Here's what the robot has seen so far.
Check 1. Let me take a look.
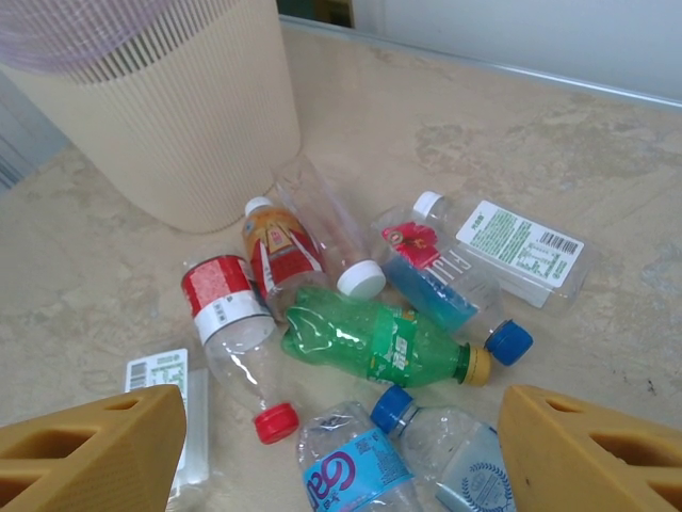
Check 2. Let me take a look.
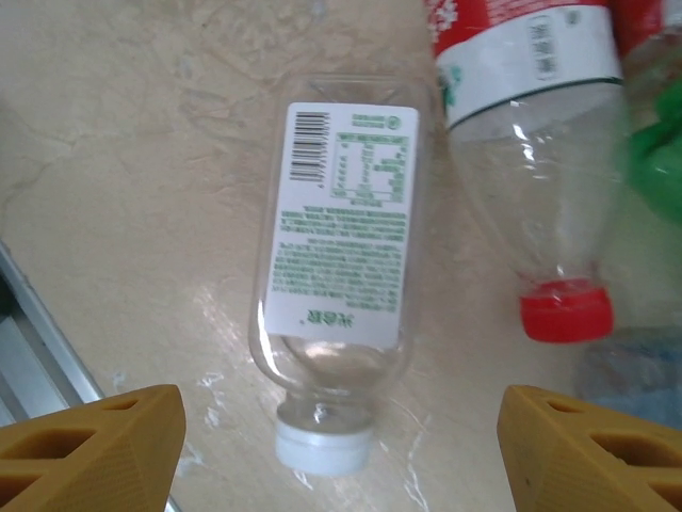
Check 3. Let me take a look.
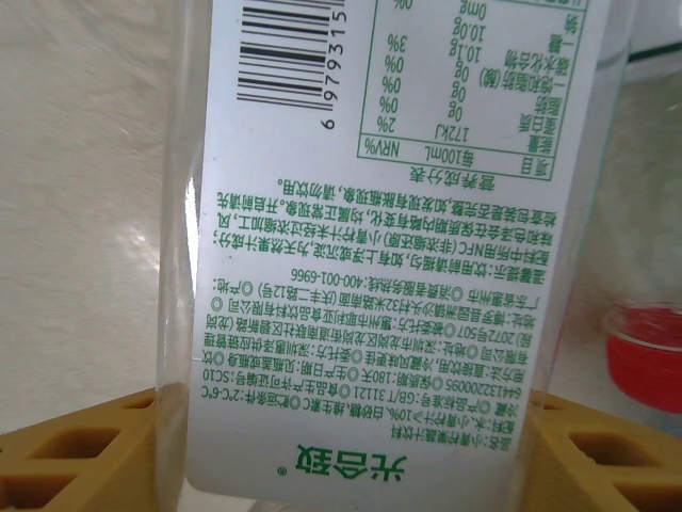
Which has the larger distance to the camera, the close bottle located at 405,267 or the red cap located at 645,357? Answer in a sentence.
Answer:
The farther one is the red cap.
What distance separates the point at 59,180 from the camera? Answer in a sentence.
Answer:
It's 13.3 cm away.
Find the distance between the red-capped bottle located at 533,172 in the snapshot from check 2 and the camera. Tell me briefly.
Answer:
Maybe 15.1 cm.
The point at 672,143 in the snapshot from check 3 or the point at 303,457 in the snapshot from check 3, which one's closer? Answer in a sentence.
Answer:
The point at 303,457 in the snapshot from check 3 is nearer.
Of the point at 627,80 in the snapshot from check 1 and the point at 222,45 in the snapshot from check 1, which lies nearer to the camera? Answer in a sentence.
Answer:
It looks like the point at 222,45 in the snapshot from check 1 is nearer.
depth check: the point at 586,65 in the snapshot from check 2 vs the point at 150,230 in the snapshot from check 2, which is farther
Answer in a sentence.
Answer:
The point at 150,230 in the snapshot from check 2 is the more distant one.
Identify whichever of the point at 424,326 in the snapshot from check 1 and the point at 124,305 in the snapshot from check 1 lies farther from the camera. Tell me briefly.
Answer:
Farther: the point at 124,305 in the snapshot from check 1
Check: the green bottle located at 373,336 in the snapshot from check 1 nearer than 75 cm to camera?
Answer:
yes
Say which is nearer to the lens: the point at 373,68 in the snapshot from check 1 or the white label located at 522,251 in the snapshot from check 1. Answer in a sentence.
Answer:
The white label located at 522,251 in the snapshot from check 1 sits closer.
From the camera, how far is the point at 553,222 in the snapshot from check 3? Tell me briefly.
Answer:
Around 6.1 cm.
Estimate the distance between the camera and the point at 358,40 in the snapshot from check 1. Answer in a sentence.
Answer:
The depth is 65.0 cm.
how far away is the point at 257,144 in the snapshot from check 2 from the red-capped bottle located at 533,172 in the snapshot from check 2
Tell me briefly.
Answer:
roughly 13.1 cm
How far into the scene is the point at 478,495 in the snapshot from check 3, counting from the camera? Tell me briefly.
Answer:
6.7 cm from the camera.
